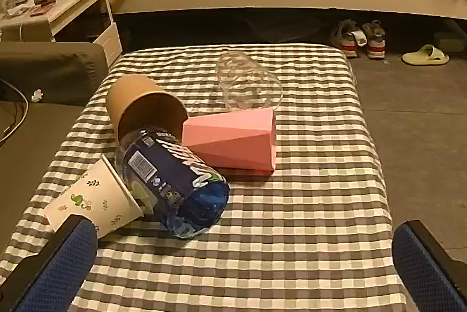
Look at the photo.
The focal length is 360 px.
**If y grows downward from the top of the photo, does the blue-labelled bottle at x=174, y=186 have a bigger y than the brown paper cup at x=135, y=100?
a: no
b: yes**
b: yes

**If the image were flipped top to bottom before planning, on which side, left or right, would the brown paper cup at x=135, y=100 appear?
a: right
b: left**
b: left

